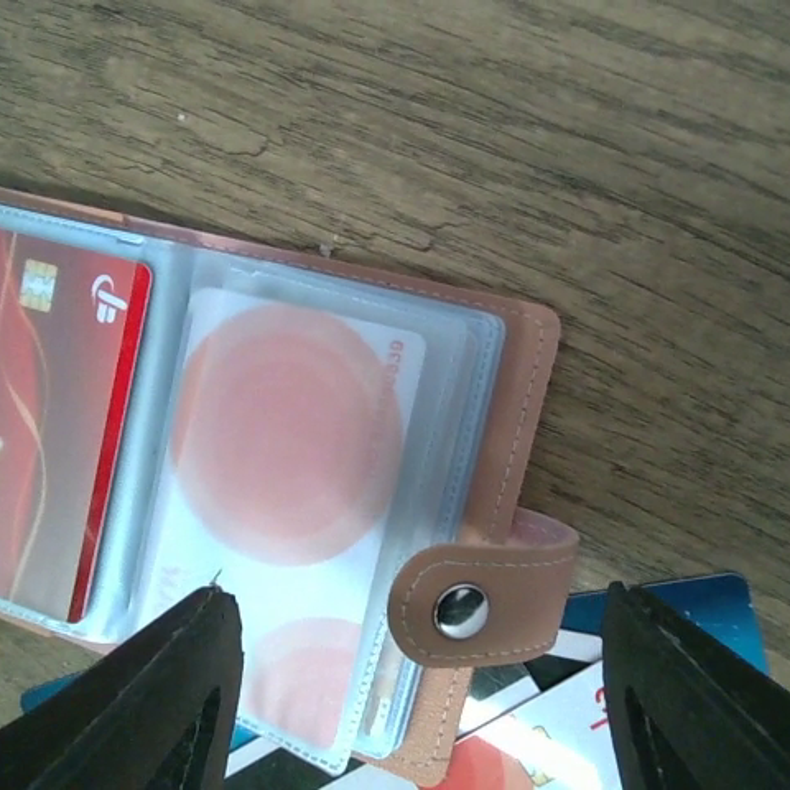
Q1. Exercise: find the lateral displacement from the fingertips to the card holder at [476, 349]. (Unit: cm) Reply in plain English.
A1. Estimate: 1.0 cm to the right.

Q2. Exercise: find the lateral displacement from the fingertips to the red card at [35, 336]. (Unit: cm) Reply in plain English.
A2. Estimate: 8.8 cm to the left.

Q3. With 10 cm more along my pointing direction, would I still be short of the red card at [35, 336]? (Y/N)
A3. N

Q4. What is the projected distance from the fingertips to the card holder at [476, 349] along the approach direction? (Unit: cm) Reply in plain English.
A4. Close to 4.2 cm.

Q5. From the hand camera, give the red card at [35, 336]'s vertical offset from the gripper centerline. (Unit: cm) Reply in plain English.
A5. Around 2.2 cm up, I think.

Q6. What's the tool-frame vertical offset between the gripper's line and the card holder at [476, 349]? (Unit: cm) Reply in plain English.
A6. Nudge it 2.8 cm up.

